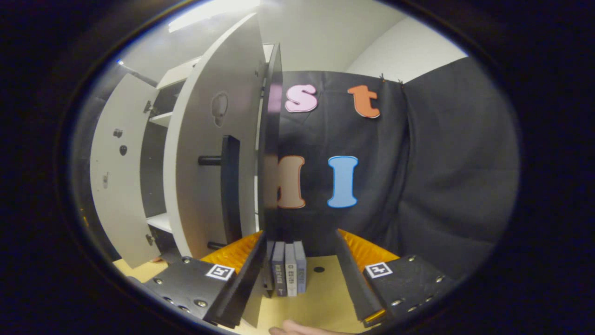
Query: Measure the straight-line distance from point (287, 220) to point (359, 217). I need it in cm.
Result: 41.7 cm
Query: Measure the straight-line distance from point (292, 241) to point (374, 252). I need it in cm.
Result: 84.2 cm
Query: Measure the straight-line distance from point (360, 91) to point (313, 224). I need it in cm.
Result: 96.7 cm
